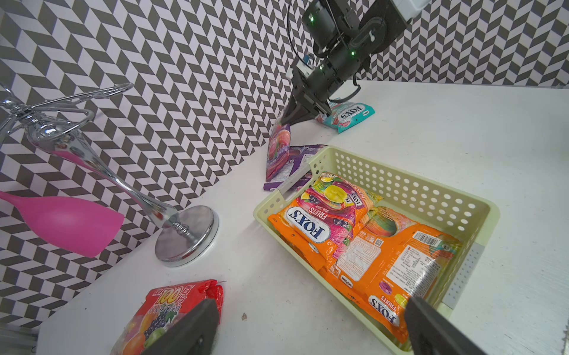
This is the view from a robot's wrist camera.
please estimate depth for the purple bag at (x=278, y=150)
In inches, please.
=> 20 inches.
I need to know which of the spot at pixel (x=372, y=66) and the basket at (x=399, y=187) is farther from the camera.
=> The spot at pixel (x=372, y=66).
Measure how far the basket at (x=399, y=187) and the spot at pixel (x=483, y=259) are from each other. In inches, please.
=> 6 inches.
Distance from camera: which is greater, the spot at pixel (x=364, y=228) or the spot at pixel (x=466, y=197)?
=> The spot at pixel (x=364, y=228).
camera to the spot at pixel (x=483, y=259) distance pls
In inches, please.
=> 11 inches.
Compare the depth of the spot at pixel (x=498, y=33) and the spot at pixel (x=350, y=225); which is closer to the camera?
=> The spot at pixel (x=350, y=225).
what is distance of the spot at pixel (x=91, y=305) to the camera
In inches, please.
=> 17 inches.
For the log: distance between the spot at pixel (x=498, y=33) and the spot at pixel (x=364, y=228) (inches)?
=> 24 inches.
